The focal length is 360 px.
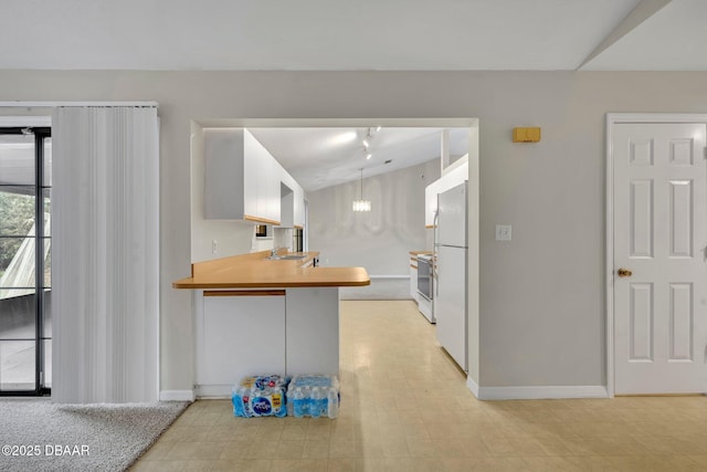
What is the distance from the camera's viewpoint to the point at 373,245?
9.77 m

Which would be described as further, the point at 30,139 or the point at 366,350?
the point at 366,350

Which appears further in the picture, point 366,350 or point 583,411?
point 366,350

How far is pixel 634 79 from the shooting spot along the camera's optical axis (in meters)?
2.60

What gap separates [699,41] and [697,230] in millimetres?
1291

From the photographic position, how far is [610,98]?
8.57ft

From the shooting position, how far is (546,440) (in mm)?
2104

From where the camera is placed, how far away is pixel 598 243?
8.59 ft

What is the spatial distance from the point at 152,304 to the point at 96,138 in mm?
1200

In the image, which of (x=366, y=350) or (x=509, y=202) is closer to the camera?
(x=509, y=202)

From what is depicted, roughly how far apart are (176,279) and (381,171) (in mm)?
7390

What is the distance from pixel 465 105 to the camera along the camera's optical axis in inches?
102

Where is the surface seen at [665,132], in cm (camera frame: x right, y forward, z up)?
(229, 261, 76)

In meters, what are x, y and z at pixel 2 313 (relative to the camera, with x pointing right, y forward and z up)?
(-2.66, 2.70, -0.59)

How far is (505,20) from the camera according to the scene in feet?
7.22

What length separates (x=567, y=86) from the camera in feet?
8.55

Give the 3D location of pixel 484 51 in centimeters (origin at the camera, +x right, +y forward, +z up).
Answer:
(90, 244, 126)

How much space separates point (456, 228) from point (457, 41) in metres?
1.47

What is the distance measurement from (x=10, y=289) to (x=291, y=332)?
2.14m

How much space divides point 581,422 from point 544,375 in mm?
381

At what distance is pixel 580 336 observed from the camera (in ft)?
8.61
